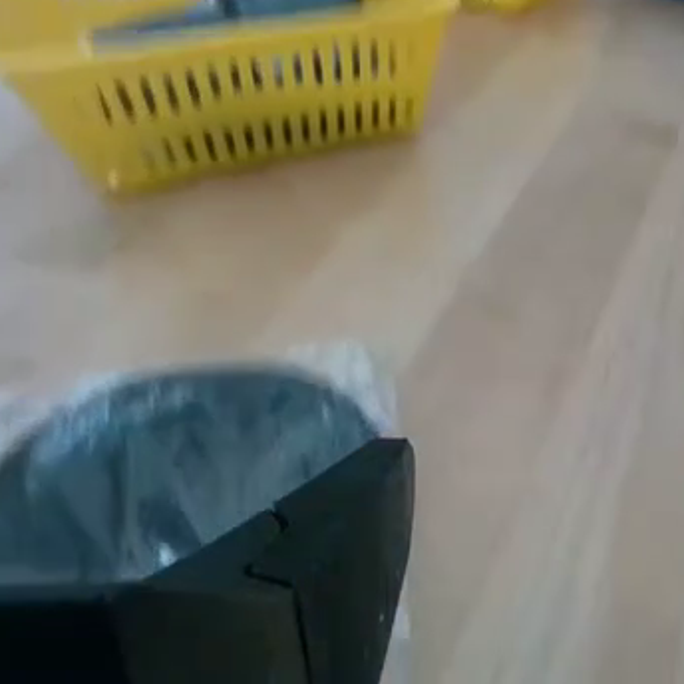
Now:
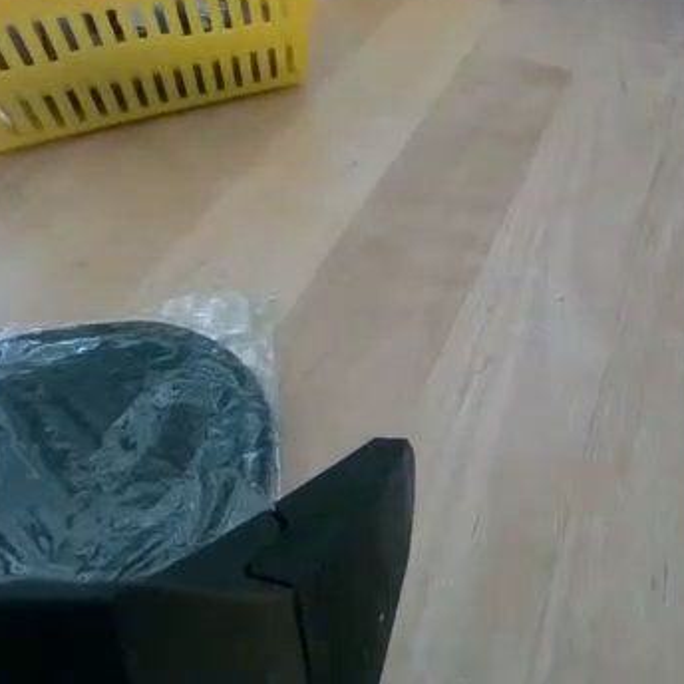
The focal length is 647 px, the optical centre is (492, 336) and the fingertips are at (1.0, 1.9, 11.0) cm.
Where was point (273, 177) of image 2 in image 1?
[389, 224]
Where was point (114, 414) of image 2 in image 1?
[247, 458]
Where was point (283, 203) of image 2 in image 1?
[399, 252]
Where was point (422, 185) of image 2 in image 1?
[534, 241]
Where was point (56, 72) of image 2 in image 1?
[198, 118]
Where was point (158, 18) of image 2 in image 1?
[295, 70]
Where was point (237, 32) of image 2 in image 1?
[364, 84]
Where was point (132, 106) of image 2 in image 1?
[259, 149]
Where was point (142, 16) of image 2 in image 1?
[281, 68]
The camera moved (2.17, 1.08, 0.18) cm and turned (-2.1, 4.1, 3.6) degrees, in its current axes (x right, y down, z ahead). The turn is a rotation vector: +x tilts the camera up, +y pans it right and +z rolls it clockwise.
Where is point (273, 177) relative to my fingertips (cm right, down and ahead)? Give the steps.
Match in image 1: (389, 224)
Lens distortion: small
Without the rotation = (389, 224) rotated by (2.1, -4.1, -3.6) degrees = (332, 206)
Disparity in x = 332 − 273 = 59 px
Pixels from centre = 332 − 492 = -160 px
Depth = (focal length × move right − pixels from centre × move ahead) ÷ disparity = (647 × 2.17 − (-160) × 0.18) ÷ 59 = (1403.99 − (-28.8)) ÷ 59 = 1432.79 ÷ 59 = 24.3 cm
Right of the camera = (x − centre x) × depth ÷ focal length = (273 − 492) × 24.3 ÷ 647 = -8.2 cm
Down from the camera = (y − centre y) × depth ÷ focal length = (177 − 336) × 24.3 ÷ 647 = -6.0 cm
Offset = (right, down, depth) − fingertips = (-8.2, -6.0, 24.3) − (1.0, 1.9, 11.0) = (-9.2, -7.9, 13.3) cm
Between the fingers? no
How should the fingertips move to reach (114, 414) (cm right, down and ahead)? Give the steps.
Match in image 1: (247, 458)
Lens distortion: small
Without the rotation = (247, 458) rotated by (2.1, -4.1, -3.6) degrees = (202, 454)
Disparity in x = 202 − 114 = 88 px
Pixels from centre = 202 − 492 = -290 px
Depth = (focal length × move right − pixels from centre × move ahead) ÷ disparity = (647 × 2.17 − (-290) × 0.18) ÷ 88 = (1403.99 − (-52.2)) ÷ 88 = 1456.19 ÷ 88 = 16.5 cm
Right of the camera = (x − centre x) × depth ÷ focal length = (114 − 492) × 16.5 ÷ 647 = -9.6 cm
Down from the camera = (y − centre y) × depth ÷ focal length = (414 − 336) × 16.5 ÷ 647 = 2.0 cm
Offset = (right, down, depth) − fingertips = (-9.6, 2.0, 16.5) − (1.0, 1.9, 11.0) = (-10.6, 0.1, 5.5) cm
Between the fingers? no
